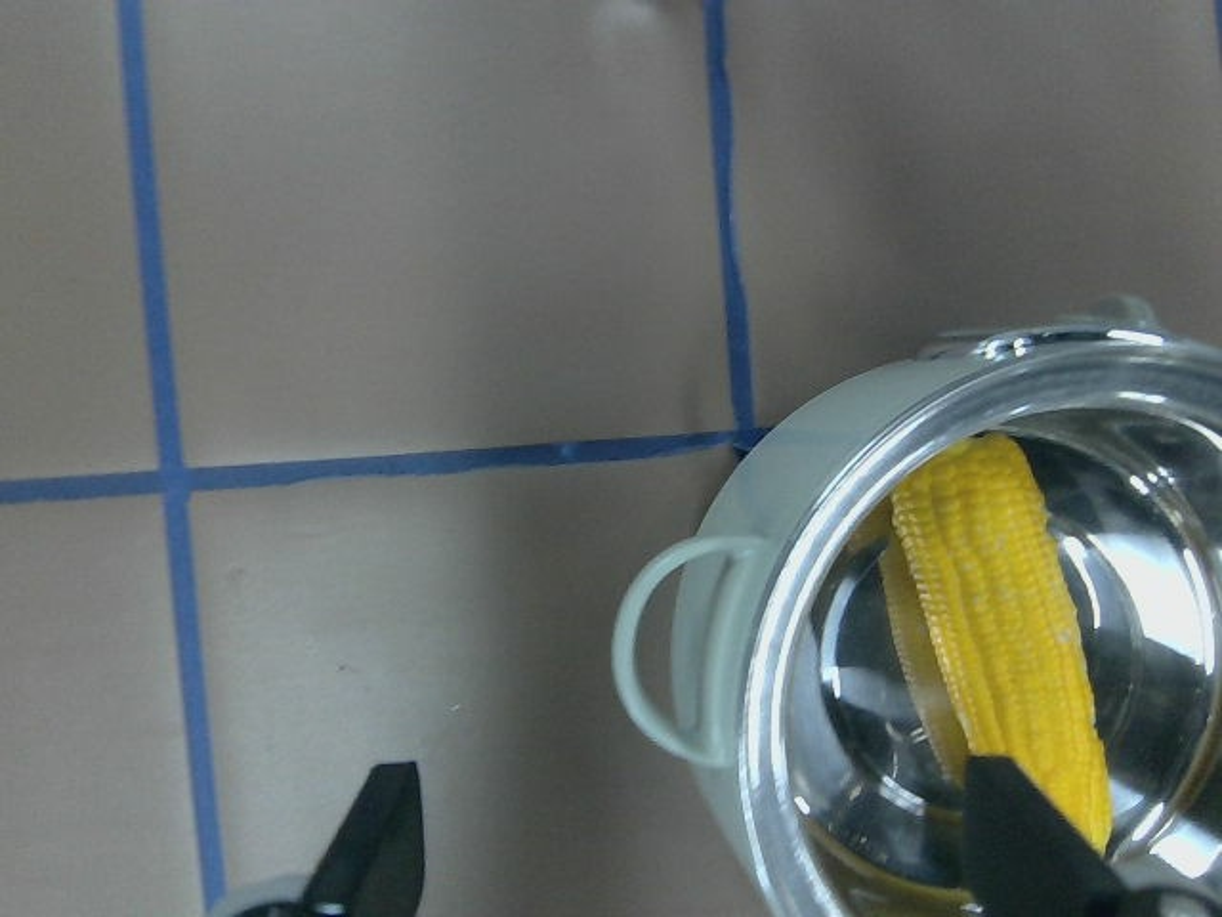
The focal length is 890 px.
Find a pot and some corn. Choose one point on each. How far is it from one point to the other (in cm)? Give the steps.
Pot: at (881, 845), depth ≈ 35.2 cm
Corn: at (982, 616), depth ≈ 33.0 cm
Gap across the image ≈ 10.0 cm
Depth gap = 35.2 - 33.0 = 2.2 cm
Distance = √(gap across the image² + depth gap²) = √(10.0² + 2.2²) = 10.2 cm
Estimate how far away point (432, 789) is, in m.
0.405
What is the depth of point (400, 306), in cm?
38.8
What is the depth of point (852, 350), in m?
0.401
